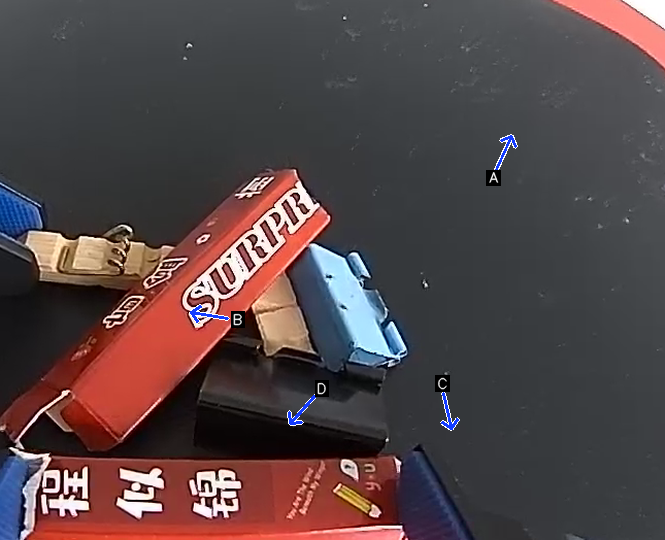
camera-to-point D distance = 12.6 centimeters
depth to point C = 15.2 centimeters
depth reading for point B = 13.6 centimeters
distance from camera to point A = 23.2 centimeters
